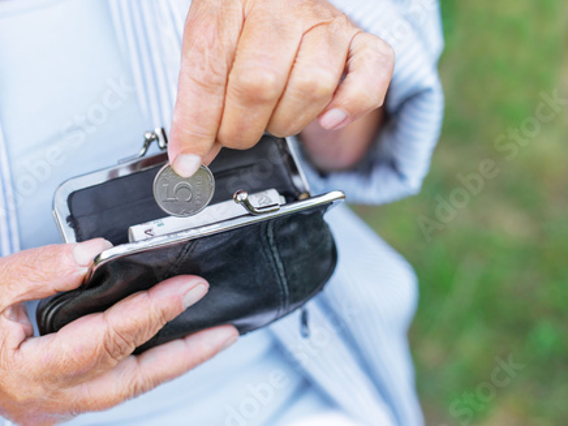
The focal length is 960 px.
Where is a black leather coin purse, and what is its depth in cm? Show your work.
Position in the image: (201, 246)
Edges: (65, 241), (328, 231)
Span in the image = √((328 - 65)² + (241 - 231)²) = 263 px
True span ≈ 11.4 cm
Depth = focal length × true span / span in the image = 960 × 11.4 / 263 = 41.6 cm
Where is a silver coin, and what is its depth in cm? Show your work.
Position in the image: (183, 190)
Edges: (154, 193), (214, 189)
Span in the image = √((214 - 154)² + (193 - 189)²) = 60 px
True span ≈ 2.4 cm
Depth = focal length × true span / span in the image = 960 × 2.4 / 60 = 38.4 cm
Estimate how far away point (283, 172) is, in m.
0.435
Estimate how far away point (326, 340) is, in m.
0.513
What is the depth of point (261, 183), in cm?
43.1
